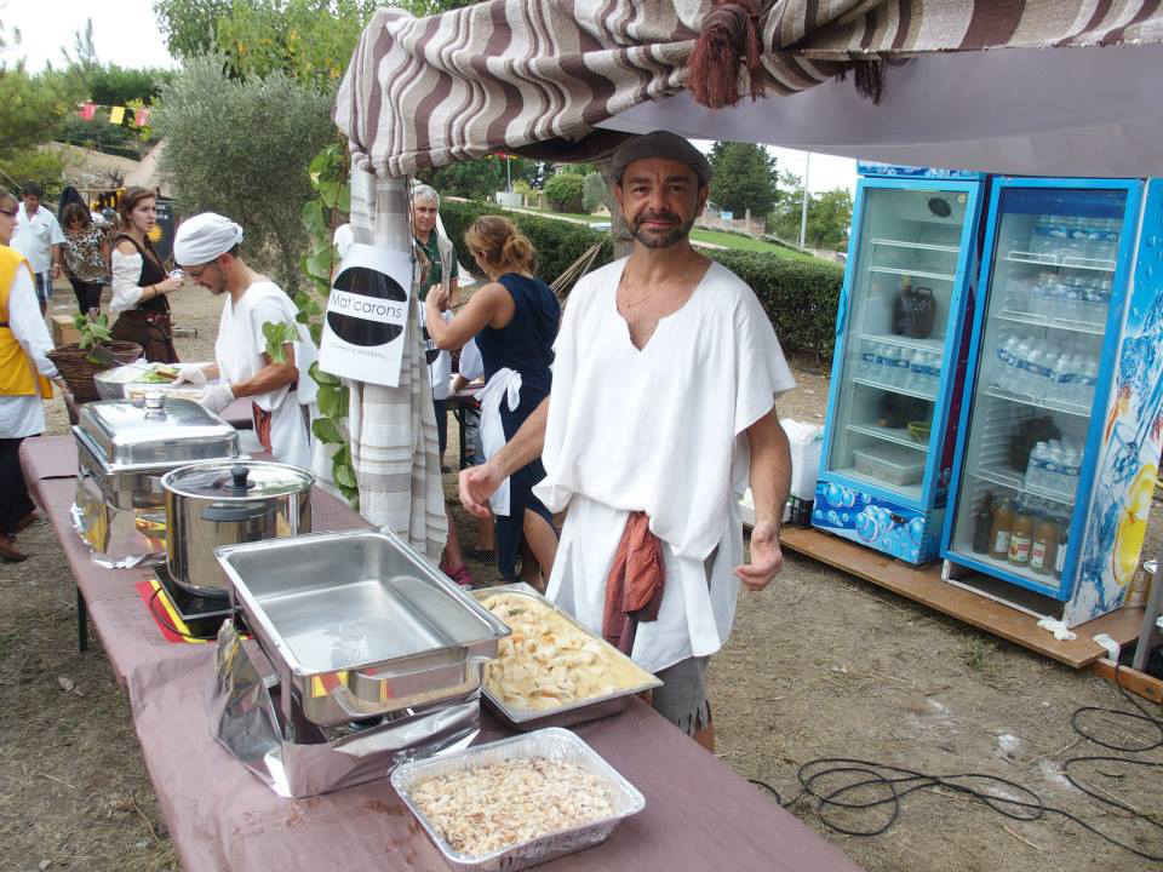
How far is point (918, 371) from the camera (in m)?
5.17
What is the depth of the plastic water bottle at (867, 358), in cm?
539.8
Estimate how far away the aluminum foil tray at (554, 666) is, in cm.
171.2
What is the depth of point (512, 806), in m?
1.43
